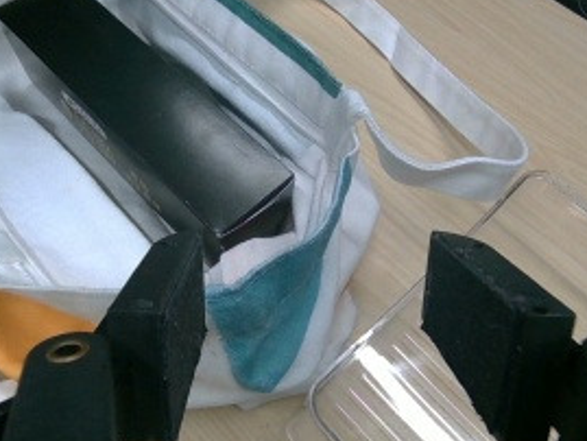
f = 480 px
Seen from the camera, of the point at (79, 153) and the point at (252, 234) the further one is the point at (79, 153).
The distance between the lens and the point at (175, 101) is 9 inches.
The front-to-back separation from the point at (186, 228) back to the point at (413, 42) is 5 inches.
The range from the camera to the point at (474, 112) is 12 inches.
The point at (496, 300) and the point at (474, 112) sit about 10 inches from each other.
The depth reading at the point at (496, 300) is 3 inches.
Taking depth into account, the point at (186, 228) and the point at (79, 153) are 4 inches apart.
